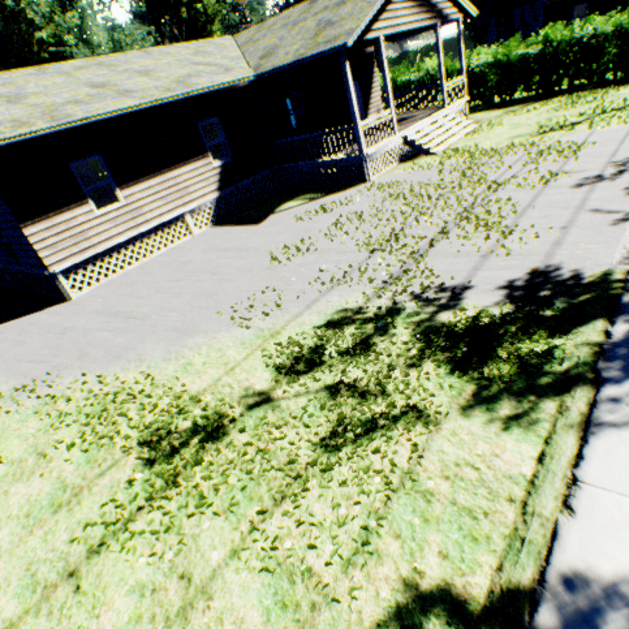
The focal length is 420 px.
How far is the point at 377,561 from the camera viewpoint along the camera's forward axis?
3.62 metres

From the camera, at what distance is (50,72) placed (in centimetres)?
1632

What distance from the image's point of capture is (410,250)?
9582mm

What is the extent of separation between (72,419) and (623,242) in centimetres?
1015

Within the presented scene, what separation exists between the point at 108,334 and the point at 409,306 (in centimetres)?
726

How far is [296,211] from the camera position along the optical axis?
616 inches

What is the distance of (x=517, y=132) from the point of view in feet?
55.9

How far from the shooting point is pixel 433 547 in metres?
3.59

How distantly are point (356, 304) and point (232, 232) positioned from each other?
28.9 feet

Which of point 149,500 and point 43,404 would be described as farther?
point 43,404

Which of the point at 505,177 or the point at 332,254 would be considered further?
the point at 505,177

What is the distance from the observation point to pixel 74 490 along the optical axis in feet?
18.7

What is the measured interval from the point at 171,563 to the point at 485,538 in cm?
315

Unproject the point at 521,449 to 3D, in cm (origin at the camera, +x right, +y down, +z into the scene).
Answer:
(219, 143, 420)

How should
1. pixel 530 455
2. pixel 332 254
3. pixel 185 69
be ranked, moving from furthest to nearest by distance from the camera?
pixel 185 69, pixel 332 254, pixel 530 455

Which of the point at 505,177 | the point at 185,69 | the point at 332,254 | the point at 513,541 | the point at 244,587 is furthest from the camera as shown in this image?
the point at 185,69

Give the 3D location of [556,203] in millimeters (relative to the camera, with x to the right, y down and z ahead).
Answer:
(5654, -2550, 9598)

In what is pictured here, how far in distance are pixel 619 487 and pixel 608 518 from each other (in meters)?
0.35

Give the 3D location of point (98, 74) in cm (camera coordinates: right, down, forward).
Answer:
(-776, -859, 1612)

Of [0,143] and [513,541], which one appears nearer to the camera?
[513,541]

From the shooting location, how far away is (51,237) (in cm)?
1302

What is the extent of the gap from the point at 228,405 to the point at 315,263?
5.12 m

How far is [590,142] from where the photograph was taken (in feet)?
42.8
